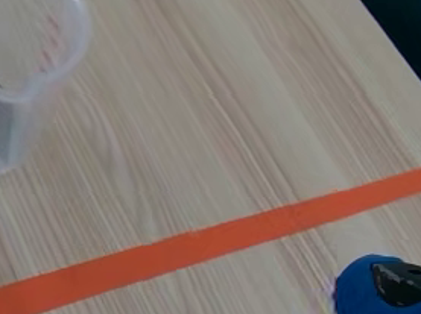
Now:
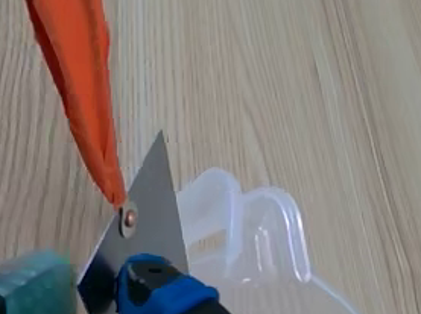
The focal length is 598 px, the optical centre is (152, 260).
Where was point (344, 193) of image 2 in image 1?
out of view
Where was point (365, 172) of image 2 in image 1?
out of view
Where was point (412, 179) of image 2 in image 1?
out of view
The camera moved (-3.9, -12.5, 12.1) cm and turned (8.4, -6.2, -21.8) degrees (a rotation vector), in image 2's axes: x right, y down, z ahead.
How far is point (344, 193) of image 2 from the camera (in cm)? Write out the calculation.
Match in image 1: out of view, so can't triangulate
Depth by eye ~ 34.2 cm
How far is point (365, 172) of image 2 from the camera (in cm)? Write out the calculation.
Match in image 1: out of view, so can't triangulate
Depth by eye ~ 36.0 cm
